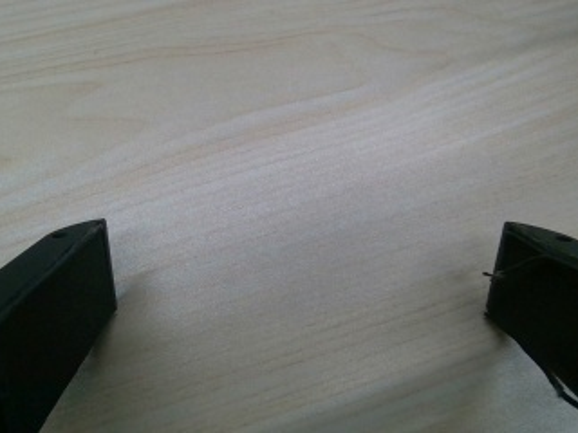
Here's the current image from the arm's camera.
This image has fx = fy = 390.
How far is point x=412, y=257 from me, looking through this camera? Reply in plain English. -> Along the camera's viewing axis, point x=412, y=257 is 109 mm out.
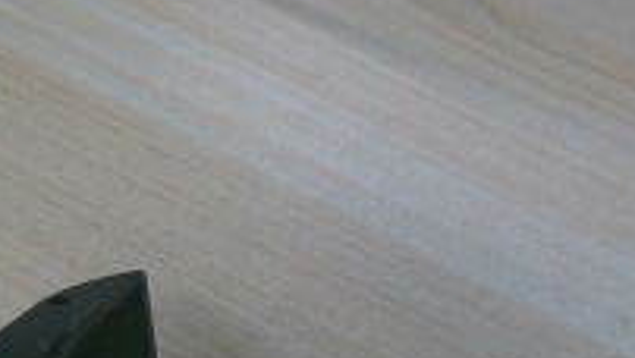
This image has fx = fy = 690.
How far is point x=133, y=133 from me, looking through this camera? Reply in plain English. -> Along the camera's viewing axis, point x=133, y=133 is 129 mm out.
